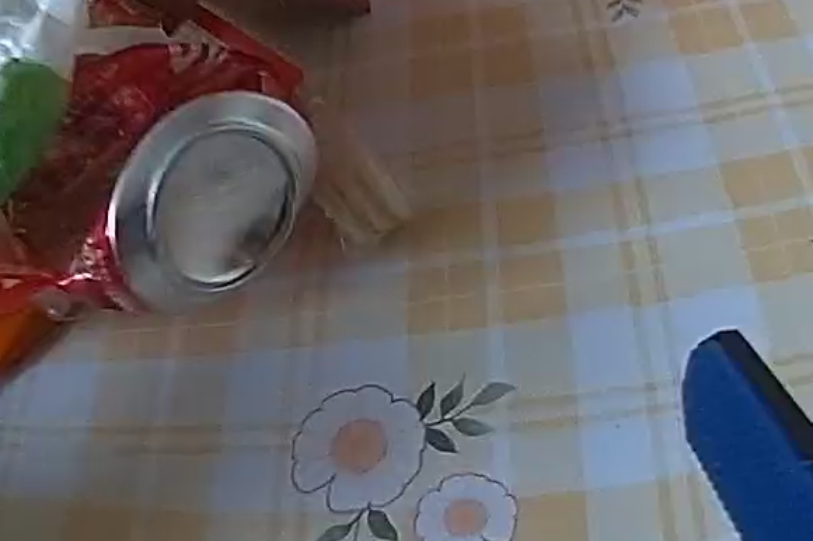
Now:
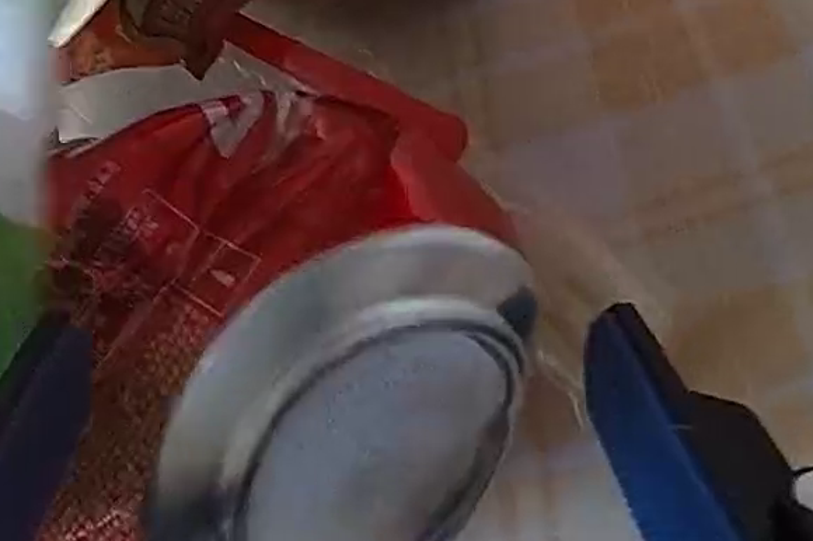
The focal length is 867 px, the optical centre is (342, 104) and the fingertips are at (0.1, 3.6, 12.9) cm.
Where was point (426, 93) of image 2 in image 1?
[300, 65]
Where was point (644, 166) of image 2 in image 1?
[421, 130]
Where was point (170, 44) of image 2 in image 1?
[156, 12]
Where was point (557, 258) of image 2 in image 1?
[353, 167]
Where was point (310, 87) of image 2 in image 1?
[229, 45]
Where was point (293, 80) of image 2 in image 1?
[220, 41]
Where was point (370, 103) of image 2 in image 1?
[260, 55]
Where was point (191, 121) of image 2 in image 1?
[161, 51]
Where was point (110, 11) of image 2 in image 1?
out of view
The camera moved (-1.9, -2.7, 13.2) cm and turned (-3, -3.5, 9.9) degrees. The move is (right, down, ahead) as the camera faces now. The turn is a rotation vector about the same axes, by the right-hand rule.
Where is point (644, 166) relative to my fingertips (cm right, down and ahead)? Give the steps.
In image 1: (421, 130)
Lens distortion: too large to triangulate
Depth ≈ 18.2 cm
Right of the camera ≈ 6.6 cm
Down from the camera ≈ 1.3 cm
Offset = (right, down, depth) - fingertips = (6.6, 1.3, 18.2) - (0.1, 3.6, 12.9) = (6.5, -2.3, 5.3) cm
Between the fingers? no
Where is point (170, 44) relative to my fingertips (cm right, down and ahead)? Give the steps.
In image 1: (156, 12)
Lens distortion: small
Corrected for the turn = (156, 12) rotated by (3, 3.5, -9.9) degrees = (193, -4)
Shift in y = -4 - 44 = -48 px
Pixels from centre = -4 - 104 = -108 px
Depth = (focal length × move down - pixels from centre × move ahead) / shift = (867 × (-2.7) - (-108) × 13.2) / (-48) = (-2340.9 - (-1425.6)) / (-48) = -915.3 / (-48) = 19.1 cm
Right of the camera = (x - centre x) × depth / focal length = (170 - 342) × 19.1 / 867 = -3.8 cm
Down from the camera = (y - centre y) × depth / focal length = (44 - 104) × 19.1 / 867 = -1.3 cm
Offset = (right, down, depth) - fingertips = (-3.8, -1.3, 19.1) - (0.1, 3.6, 12.9) = (-3.9, -4.9, 6.2) cm
Between the fingers? no
